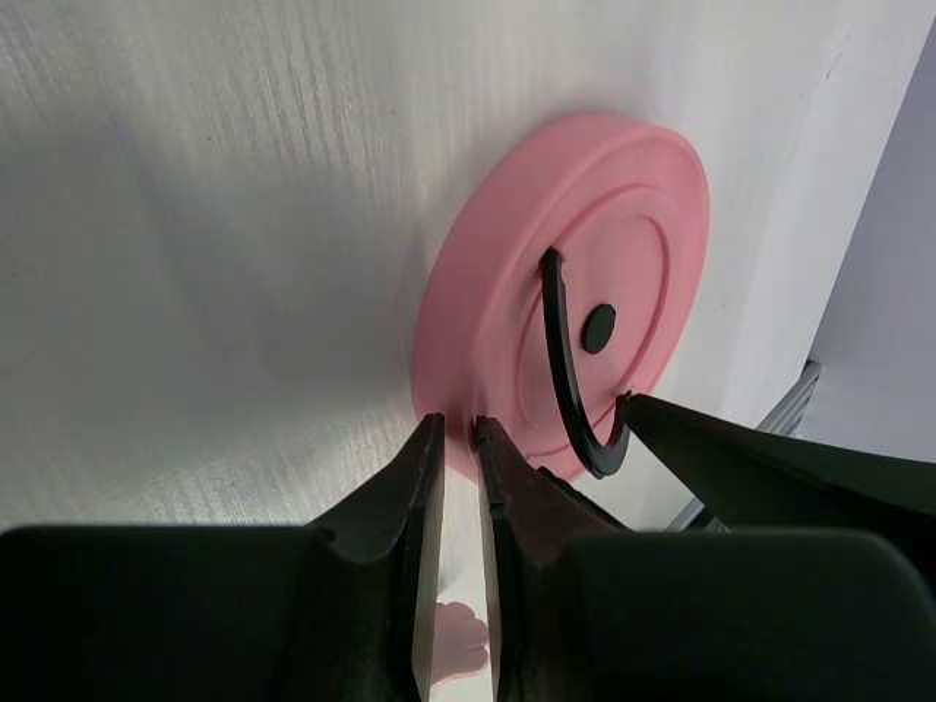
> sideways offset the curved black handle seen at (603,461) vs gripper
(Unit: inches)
1.6 in to the right.
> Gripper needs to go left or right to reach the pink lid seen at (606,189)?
Right.
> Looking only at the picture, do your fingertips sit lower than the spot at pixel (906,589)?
No.
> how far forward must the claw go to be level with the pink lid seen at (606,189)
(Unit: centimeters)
4.7 cm.
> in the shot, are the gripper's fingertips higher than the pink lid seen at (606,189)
No.
